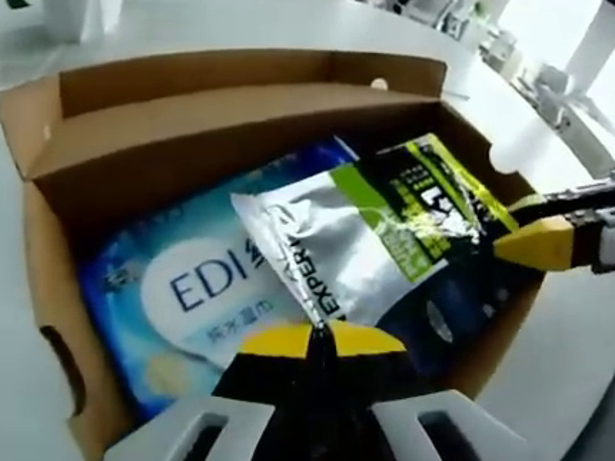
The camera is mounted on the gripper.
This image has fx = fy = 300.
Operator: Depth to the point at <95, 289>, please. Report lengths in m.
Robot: 0.122
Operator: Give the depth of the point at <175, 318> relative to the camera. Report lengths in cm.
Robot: 12.6
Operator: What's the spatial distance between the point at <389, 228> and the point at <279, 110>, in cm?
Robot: 8.7
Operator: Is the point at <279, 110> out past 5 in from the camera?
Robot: yes
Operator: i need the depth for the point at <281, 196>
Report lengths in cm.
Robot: 15.0
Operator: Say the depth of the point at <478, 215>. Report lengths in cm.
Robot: 16.2
